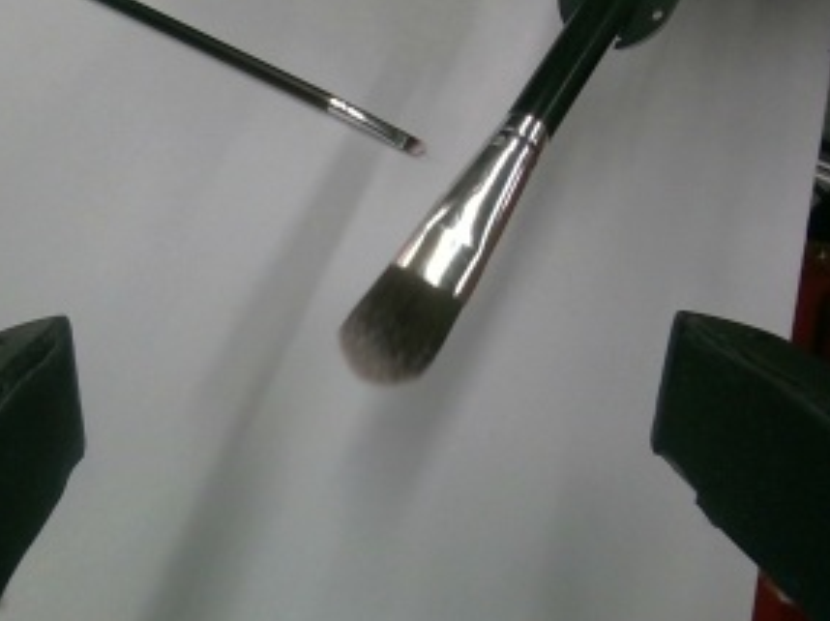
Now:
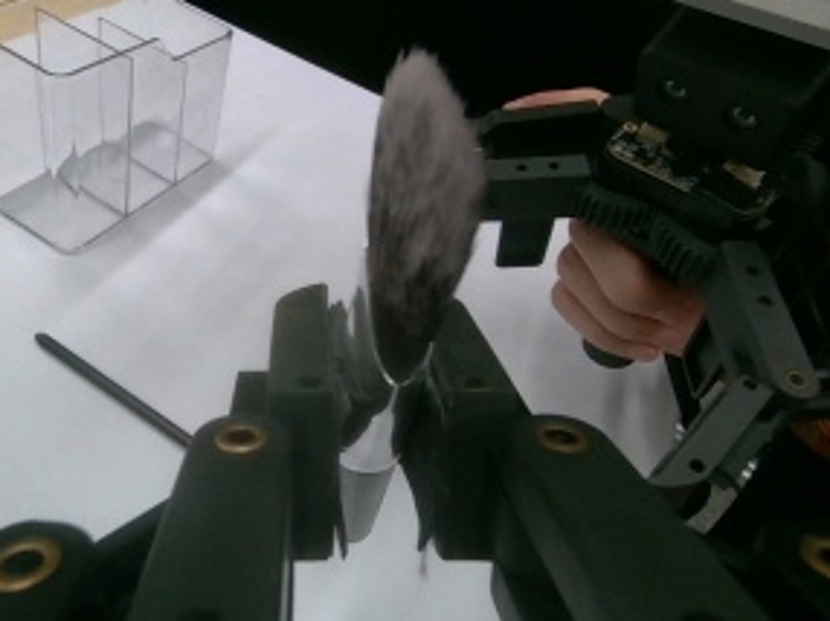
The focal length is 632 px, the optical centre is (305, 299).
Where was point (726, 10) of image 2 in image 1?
out of view
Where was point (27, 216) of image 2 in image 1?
out of view
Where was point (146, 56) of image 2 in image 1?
out of view
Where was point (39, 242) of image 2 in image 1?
out of view
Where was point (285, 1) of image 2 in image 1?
out of view
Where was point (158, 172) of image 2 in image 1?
out of view
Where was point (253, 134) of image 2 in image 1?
out of view
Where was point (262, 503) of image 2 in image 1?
on the gripper
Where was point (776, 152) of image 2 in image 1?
out of view
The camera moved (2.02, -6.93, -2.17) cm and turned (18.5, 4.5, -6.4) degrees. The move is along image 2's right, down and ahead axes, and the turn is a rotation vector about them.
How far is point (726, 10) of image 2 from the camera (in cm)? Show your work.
Same point in image 1: out of view, so can't triangulate
Estimated depth: about 14.7 cm
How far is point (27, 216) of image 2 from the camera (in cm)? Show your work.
Same point in image 1: out of view, so can't triangulate
Estimated depth: about 32.1 cm
